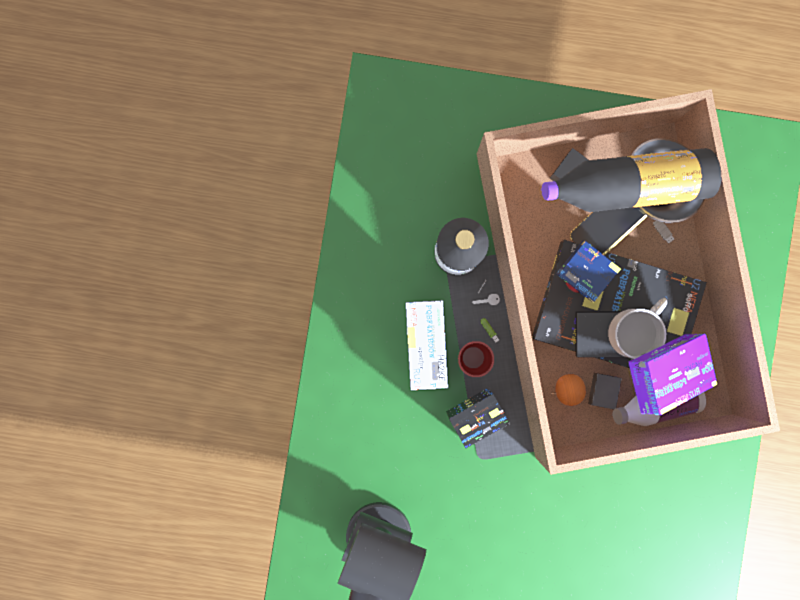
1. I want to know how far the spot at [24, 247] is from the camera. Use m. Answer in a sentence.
It's 2.70 m away.
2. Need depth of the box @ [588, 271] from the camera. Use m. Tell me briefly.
Maybe 1.88 m.
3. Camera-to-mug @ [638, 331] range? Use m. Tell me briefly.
Depth: 1.90 m.
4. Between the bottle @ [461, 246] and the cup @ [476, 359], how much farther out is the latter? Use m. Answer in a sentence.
The cup @ [476, 359] is 0.30 m farther back.
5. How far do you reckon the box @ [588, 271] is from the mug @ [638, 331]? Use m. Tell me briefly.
Roughly 0.15 m.
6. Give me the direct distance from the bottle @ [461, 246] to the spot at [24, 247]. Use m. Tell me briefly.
Estimated: 1.48 m.
